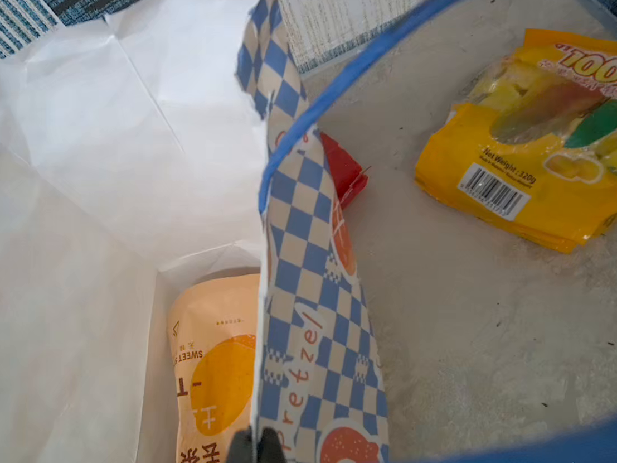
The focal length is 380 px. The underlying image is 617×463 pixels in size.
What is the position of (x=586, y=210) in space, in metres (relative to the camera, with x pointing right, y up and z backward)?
(0.191, 0.013, -0.297)

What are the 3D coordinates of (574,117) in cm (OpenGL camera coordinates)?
(19.5, 7.9, -31.8)

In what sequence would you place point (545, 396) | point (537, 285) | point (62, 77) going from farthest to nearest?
point (537, 285) > point (545, 396) > point (62, 77)

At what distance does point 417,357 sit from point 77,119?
0.941ft

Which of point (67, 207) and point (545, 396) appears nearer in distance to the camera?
point (67, 207)

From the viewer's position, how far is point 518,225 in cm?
31.6

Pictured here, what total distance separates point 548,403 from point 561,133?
0.184 metres

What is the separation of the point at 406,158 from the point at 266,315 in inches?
13.12

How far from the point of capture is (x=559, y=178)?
30.9 centimetres

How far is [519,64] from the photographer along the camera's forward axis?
1.146 ft

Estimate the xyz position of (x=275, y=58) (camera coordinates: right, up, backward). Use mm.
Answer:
(-13, 56, -133)

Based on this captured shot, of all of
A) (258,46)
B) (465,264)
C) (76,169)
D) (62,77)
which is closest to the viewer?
(258,46)

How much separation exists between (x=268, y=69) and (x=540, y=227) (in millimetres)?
258

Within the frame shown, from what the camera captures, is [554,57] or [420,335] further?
[554,57]

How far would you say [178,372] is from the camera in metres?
0.291

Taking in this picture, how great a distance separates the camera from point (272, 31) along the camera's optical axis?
136 millimetres

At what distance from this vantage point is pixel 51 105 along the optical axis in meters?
0.166

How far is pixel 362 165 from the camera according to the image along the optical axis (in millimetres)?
424

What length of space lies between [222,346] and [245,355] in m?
0.021

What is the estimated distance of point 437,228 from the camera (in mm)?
365

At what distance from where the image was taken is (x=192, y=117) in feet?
0.590

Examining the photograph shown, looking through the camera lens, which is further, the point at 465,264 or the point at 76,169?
the point at 465,264

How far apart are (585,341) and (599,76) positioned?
7.64 inches
